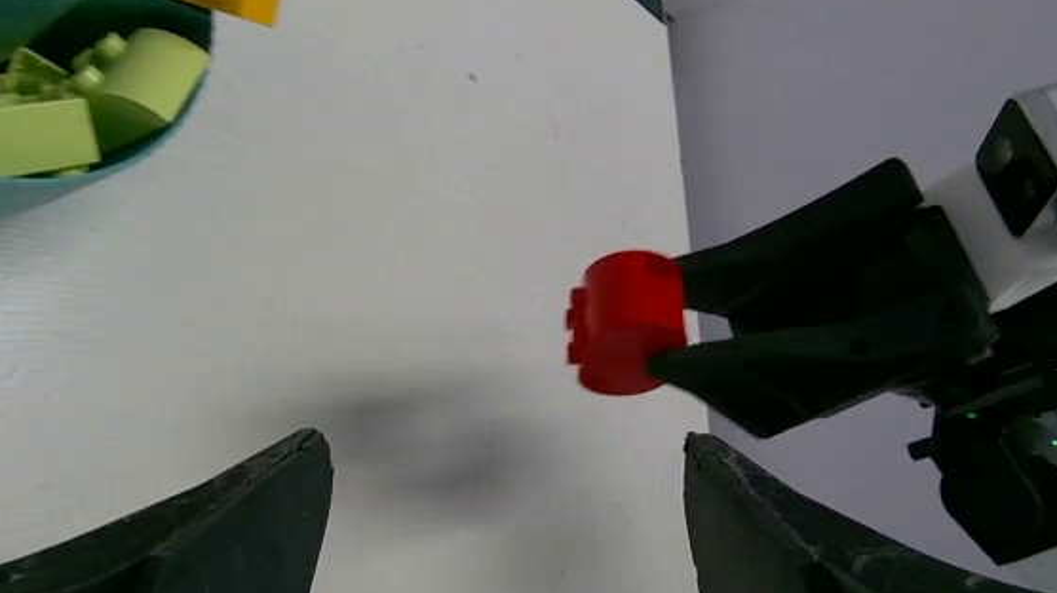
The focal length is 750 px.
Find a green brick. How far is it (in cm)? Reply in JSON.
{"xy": [23, 139], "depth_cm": 21.0}
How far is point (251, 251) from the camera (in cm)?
37.6
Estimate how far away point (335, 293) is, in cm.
41.8
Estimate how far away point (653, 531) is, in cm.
71.5
